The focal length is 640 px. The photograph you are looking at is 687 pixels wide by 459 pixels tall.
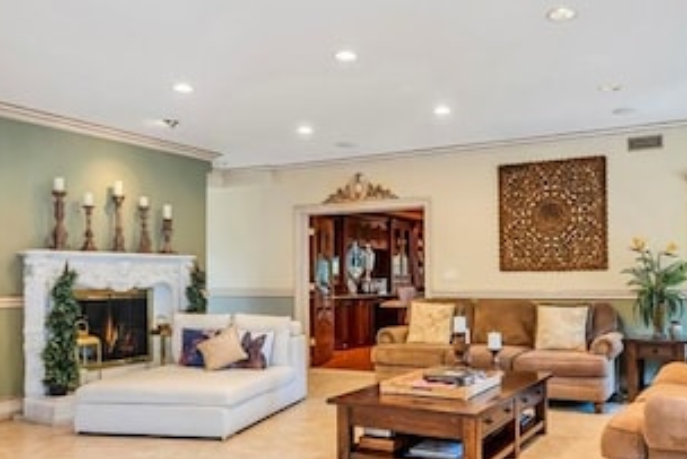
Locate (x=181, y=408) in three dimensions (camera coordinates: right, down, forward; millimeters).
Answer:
(-1127, 1308, 4803)

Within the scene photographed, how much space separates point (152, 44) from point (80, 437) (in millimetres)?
2923

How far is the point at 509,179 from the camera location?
259 inches

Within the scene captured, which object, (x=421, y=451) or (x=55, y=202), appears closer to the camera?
(x=421, y=451)

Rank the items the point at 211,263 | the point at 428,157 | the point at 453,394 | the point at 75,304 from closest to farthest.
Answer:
the point at 453,394 → the point at 75,304 → the point at 428,157 → the point at 211,263

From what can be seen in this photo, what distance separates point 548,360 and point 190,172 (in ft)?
14.6

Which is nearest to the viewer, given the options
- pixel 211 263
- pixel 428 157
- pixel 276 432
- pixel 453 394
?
pixel 453 394

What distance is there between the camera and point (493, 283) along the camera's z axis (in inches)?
262

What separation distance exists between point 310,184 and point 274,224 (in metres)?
0.73

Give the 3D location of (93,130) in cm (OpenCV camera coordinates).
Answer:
(-224, -90, 646)

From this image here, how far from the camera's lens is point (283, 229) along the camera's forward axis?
818 centimetres

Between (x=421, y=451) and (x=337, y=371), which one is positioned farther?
(x=337, y=371)

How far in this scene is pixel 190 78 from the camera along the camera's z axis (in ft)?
16.0

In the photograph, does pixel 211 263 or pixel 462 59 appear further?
pixel 211 263

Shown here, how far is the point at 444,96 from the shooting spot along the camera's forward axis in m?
5.01

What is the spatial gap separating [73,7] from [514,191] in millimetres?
4326

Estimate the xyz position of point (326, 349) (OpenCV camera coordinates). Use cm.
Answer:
(-18, 171, 905)

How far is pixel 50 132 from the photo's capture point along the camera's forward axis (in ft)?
20.4

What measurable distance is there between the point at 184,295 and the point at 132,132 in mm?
1704

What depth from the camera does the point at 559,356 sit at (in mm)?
5285

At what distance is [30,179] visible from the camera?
19.9ft

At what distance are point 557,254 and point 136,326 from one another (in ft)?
14.2

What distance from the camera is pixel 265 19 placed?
3.68 m
